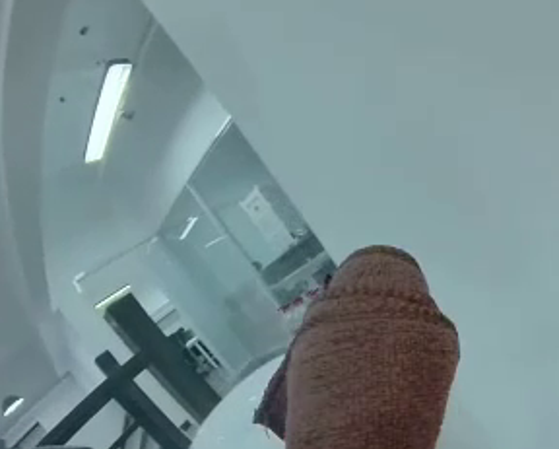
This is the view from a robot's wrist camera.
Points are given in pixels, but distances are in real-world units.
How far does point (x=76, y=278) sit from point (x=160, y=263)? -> around 1.16m
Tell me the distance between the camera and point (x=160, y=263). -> around 4.27m
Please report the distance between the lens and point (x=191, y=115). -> around 3.18m
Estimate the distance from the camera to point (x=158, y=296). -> around 4.06m
